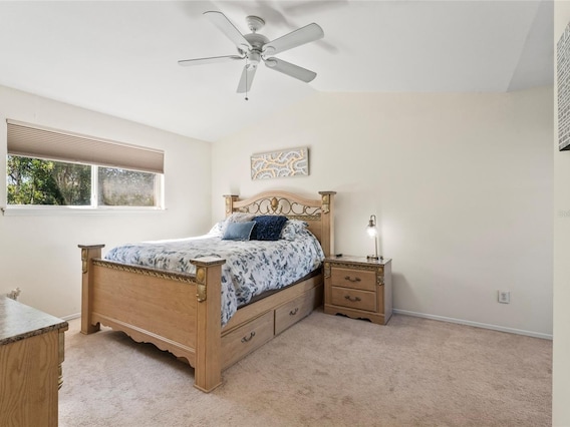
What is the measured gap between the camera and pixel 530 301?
119 inches

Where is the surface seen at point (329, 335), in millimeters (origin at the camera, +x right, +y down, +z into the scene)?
(426, 1177, 2932)

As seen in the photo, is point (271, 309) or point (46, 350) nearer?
point (46, 350)

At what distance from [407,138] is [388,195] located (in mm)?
688

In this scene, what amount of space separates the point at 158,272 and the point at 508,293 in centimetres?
332

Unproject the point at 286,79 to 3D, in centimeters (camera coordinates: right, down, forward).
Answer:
(1, -160, 361)

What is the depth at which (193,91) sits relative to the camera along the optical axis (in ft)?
11.4

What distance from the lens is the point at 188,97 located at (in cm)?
359

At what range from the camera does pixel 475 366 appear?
2393mm

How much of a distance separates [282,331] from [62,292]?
2400 mm

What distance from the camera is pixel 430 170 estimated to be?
11.3 feet

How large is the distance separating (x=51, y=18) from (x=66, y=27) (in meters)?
0.11

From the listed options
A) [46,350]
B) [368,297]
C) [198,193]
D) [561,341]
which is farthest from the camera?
[198,193]

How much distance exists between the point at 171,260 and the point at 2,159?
2002 millimetres

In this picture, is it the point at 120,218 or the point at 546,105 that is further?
the point at 120,218

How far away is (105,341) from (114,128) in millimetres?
2483

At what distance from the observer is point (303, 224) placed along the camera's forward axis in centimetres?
395

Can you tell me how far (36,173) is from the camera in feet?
10.1

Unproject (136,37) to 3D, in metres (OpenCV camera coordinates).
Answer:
(-1.23, -1.46, 2.45)

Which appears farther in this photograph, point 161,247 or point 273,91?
point 273,91

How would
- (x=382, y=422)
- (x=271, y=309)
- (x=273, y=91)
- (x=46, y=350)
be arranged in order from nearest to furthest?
(x=46, y=350)
(x=382, y=422)
(x=271, y=309)
(x=273, y=91)

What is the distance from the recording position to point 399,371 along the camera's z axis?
2.29m

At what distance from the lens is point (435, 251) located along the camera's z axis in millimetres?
3418
